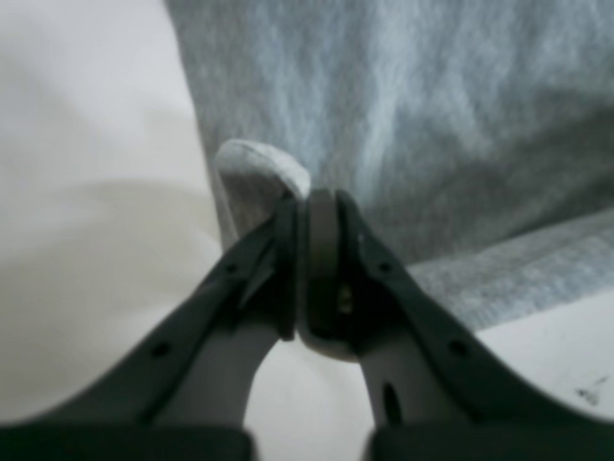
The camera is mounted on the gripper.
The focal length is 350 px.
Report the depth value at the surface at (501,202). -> Roughly 15.9 cm
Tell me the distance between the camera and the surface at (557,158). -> Roughly 15.5 cm
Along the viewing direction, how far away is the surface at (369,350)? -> Roughly 9.0 cm
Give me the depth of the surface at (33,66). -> Roughly 18.9 cm
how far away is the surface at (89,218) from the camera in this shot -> Roughly 19.6 cm
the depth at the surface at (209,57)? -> Roughly 17.6 cm
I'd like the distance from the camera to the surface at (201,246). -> Roughly 19.0 cm
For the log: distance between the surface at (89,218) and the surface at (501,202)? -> Roughly 21.5 cm
